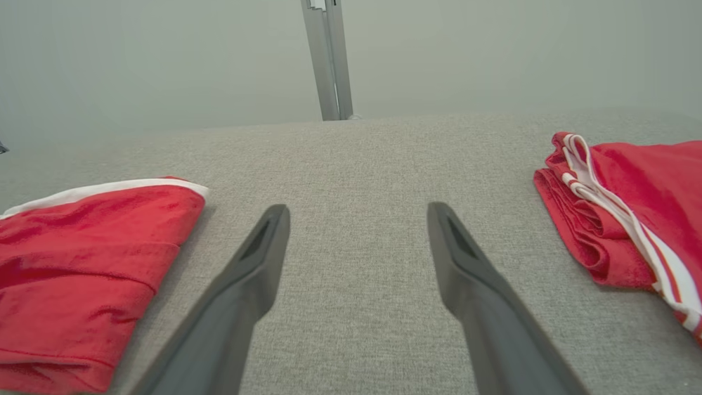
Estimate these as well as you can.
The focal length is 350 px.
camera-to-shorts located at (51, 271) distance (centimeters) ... 20.4
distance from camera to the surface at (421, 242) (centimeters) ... 24.6
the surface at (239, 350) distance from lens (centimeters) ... 7.1
